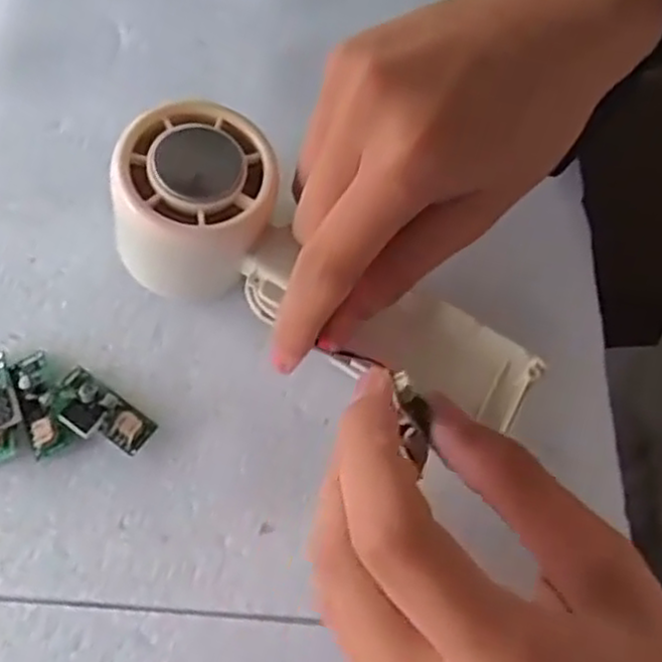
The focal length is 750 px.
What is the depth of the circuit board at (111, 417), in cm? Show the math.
Edge pixels: (57, 386), (142, 448)
Actual size: about 3.6 cm
Apparent size = sqrt((142 - 57)^2 + (448 - 386)^2) = 105 px
Distance from the camera = focal length * actual size / apparent size = 750 * 3.6 / 105 = 25.7 cm
